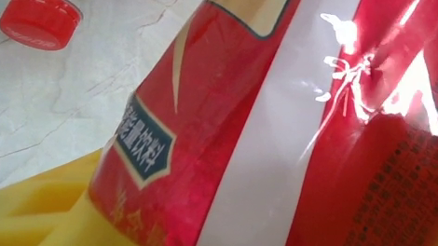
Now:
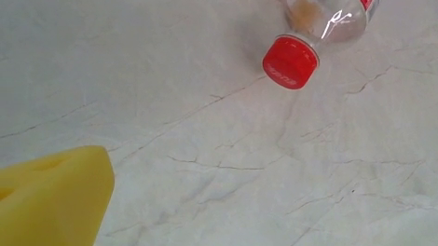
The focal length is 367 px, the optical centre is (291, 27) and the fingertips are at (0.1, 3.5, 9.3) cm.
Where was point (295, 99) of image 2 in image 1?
[68, 53]
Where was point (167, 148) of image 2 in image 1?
out of view
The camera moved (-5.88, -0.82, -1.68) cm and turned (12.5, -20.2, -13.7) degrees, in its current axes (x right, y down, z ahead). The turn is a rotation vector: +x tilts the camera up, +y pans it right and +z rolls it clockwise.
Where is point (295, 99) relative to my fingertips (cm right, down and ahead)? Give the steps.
Same point in image 1: (68, 53)
Lens distortion: small
Corrected for the turn = (68, 53) rotated by (-12.5, 20.2, 13.7) degrees = (207, 93)
Parallax in x = 207 - 295 = -88 px
Pixels from centre = 207 - 291 = -84 px
Depth = (focal length * move right - pixels from centre * move ahead) / parallax = (367 * (-5.88) - (-84) * (-1.68)) / (-88) = (-2157.96 - 141.12) / (-88) = -2299.08 / (-88) = 26.1 cm
Right of the camera = (x - centre x) * depth / focal length = (295 - 291) * 26.1 / 367 = 0.3 cm
Down from the camera = (y - centre y) * depth / focal length = (99 - 27) * 26.1 / 367 = 5.1 cm
Offset = (right, down, depth) - fingertips = (0.3, 5.1, 26.1) - (0.1, 3.5, 9.3) = (0.2, 1.6, 16.8) cm
Between the fingers? no
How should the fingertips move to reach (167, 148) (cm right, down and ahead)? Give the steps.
Same point in image 1: out of view, so can't triangulate
Depth ≈ 19.7 cm
Right of the camera = (x - centre x) * depth / focal length = (167 - 291) * 19.7 / 367 = -6.7 cm
Down from the camera = (y - centre y) * depth / focal length = (148 - 27) * 19.7 / 367 = 6.5 cm
Offset = (right, down, depth) - fingertips = (-6.7, 6.5, 19.7) - (0.1, 3.5, 9.3) = (-6.8, 3.0, 10.4) cm
Between the fingers? no
